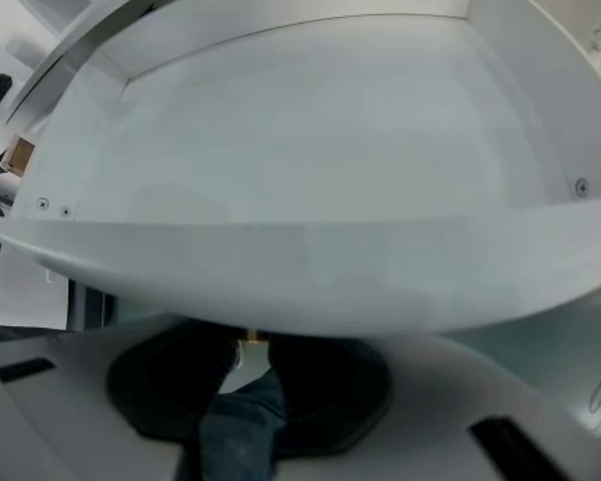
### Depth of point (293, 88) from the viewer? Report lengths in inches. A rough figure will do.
7 in

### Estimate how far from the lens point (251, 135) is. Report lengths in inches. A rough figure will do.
6 in

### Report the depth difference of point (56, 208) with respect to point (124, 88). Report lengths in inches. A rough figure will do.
-2 in

